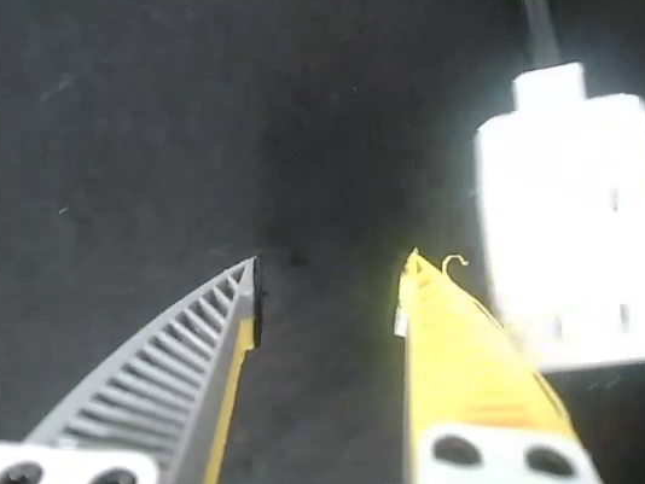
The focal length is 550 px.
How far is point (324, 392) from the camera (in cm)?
13.8
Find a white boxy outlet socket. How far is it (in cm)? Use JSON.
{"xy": [573, 188], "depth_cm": 9.4}
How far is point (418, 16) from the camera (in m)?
0.114
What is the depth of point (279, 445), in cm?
14.3
